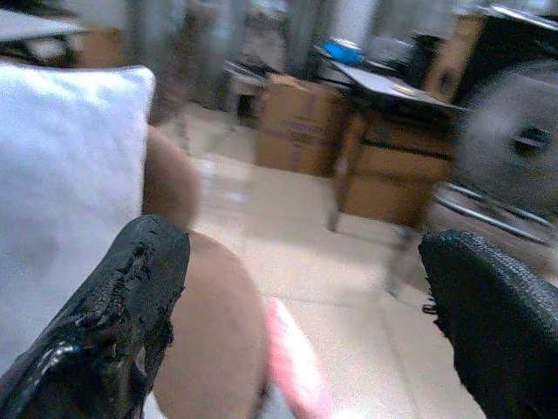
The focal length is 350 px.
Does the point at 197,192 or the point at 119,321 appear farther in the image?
the point at 197,192

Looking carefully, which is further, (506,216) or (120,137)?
(506,216)

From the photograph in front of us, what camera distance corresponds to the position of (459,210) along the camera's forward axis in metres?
1.23

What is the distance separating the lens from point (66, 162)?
24.8 centimetres

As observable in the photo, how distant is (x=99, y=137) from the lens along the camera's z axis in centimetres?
26.4

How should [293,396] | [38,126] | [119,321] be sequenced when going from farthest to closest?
[293,396]
[38,126]
[119,321]

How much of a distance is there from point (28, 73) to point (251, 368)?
1.825 ft

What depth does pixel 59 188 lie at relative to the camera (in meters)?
0.25

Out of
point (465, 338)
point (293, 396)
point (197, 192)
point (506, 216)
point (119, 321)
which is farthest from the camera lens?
point (506, 216)

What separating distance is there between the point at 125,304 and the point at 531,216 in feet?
5.15

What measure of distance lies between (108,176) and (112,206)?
0.02 m

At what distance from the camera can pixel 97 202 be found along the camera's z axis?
0.27 m

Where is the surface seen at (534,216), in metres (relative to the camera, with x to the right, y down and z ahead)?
(0.937, 0.038, 1.298)

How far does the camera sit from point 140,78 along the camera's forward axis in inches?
11.55

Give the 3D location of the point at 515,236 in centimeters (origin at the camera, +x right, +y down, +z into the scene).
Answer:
(76.7, 9.8, 114.6)

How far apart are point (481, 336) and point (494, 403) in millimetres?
13

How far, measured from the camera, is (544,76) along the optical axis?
1095 mm

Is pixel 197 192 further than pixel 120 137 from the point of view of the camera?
Yes

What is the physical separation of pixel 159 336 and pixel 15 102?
23.9 cm

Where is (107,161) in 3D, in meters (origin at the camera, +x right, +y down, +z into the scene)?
(-0.128, -0.034, 0.268)

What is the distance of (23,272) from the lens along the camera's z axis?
240 mm

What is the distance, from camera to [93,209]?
0.26m
